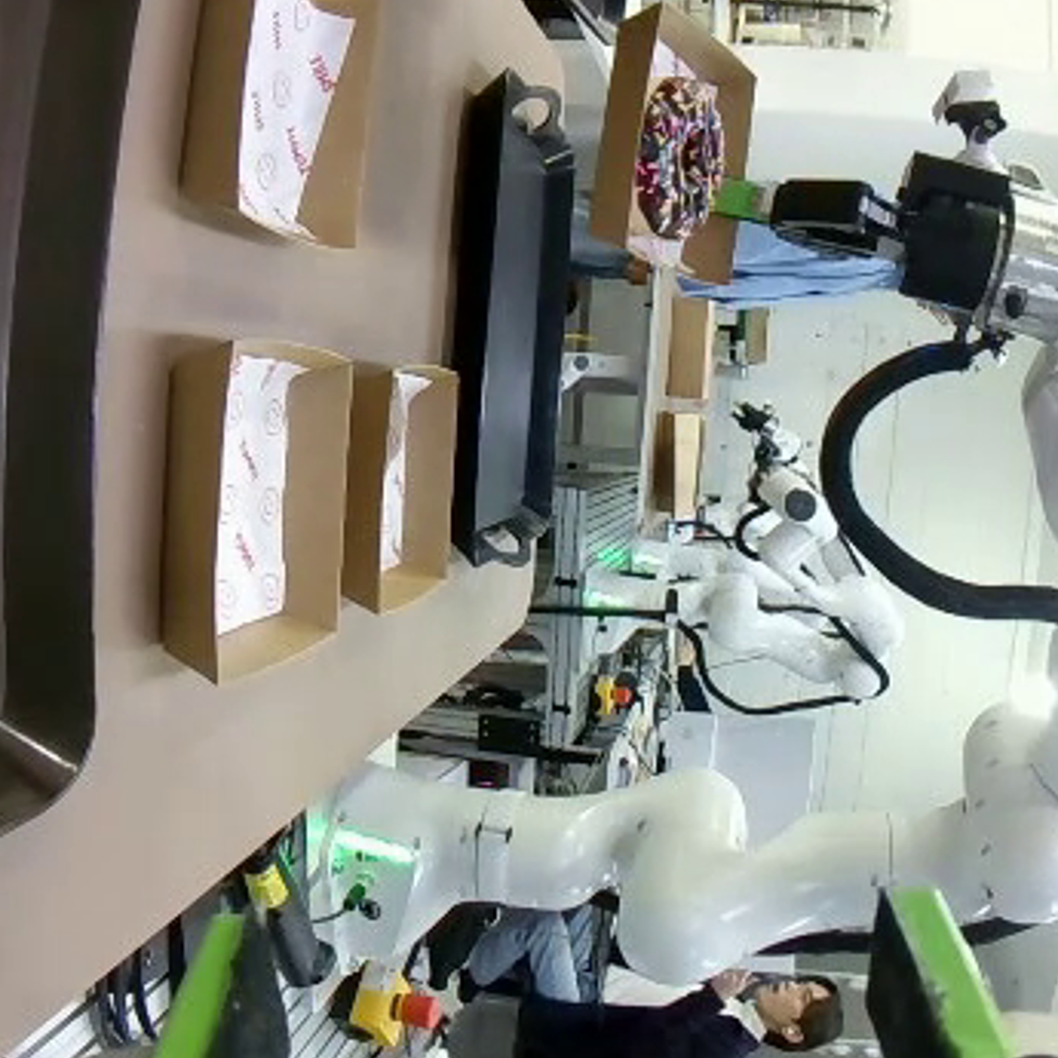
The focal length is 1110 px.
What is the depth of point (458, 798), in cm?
107.2
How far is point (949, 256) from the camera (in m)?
0.624
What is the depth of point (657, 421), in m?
2.638
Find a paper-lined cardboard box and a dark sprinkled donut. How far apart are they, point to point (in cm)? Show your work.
Paper-lined cardboard box: pixel (375, 529), depth ≈ 61.4 cm
Dark sprinkled donut: pixel (682, 142), depth ≈ 59.1 cm
Difference across the image ≈ 27.6 cm
Depth difference = 61.4 - 59.1 = 2.3 cm
Straight-line distance = sqrt(difference across the image^2 + depth difference^2) = sqrt(27.6^2 + 2.3^2) = 27.7 cm
